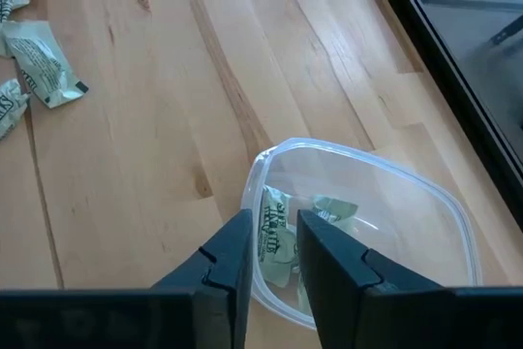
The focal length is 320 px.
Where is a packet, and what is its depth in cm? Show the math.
Pixel: (54, 83)
Edge pixels: (18, 22), (66, 101)
Apparent size = √((66 - 18)² + (101 - 22)²) = 92 px
True size ≈ 5.4 cm
Distance = focal length × true size / apparent size = 320 × 5.4 / 92 = 18.8 cm
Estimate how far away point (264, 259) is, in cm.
17.9
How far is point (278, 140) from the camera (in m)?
0.225
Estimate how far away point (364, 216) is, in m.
0.227
